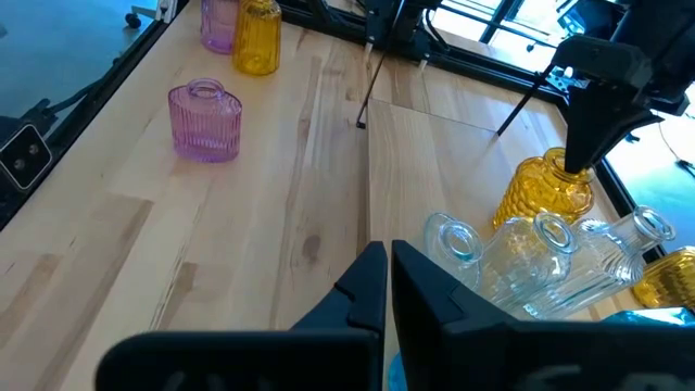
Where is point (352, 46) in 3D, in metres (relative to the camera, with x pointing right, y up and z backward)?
(-0.003, 0.273, -0.640)

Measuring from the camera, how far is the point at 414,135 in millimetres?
446

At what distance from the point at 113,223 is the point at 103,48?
0.921 feet

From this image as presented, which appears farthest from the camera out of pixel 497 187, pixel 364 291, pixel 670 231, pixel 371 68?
pixel 371 68

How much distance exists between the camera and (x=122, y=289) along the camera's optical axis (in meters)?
0.280

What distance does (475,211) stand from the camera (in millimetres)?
393

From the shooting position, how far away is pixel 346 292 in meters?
0.071

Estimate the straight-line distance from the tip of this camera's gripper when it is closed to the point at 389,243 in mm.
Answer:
223

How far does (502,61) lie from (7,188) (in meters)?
0.813

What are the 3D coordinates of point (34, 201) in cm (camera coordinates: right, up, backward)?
(-27.7, -0.4, -30.3)

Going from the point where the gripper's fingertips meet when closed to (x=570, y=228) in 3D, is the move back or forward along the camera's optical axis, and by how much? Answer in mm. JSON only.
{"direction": "forward", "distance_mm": 157}

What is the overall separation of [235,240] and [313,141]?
0.173 meters

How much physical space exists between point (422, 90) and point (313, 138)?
25.8 cm

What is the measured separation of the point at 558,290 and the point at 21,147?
45.9 centimetres

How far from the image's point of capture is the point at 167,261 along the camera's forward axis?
305mm

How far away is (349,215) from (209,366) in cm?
35.8

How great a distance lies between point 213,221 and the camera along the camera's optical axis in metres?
0.342

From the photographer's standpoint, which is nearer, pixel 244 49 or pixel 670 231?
pixel 670 231

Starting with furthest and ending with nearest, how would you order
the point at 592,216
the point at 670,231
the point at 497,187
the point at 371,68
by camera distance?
the point at 371,68 > the point at 592,216 > the point at 497,187 > the point at 670,231

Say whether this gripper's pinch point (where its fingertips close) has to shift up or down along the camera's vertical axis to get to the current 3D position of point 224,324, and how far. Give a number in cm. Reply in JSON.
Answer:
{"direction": "down", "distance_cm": 8.6}

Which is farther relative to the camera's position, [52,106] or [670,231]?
[52,106]

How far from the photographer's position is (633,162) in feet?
8.484

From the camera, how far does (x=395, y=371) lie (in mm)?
253

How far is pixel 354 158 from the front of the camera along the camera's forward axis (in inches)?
17.95

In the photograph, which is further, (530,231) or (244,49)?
(244,49)

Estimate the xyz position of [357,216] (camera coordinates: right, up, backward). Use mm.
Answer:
(4, -23, -398)

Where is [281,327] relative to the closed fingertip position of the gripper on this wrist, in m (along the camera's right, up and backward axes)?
(-0.072, -0.092, -0.189)
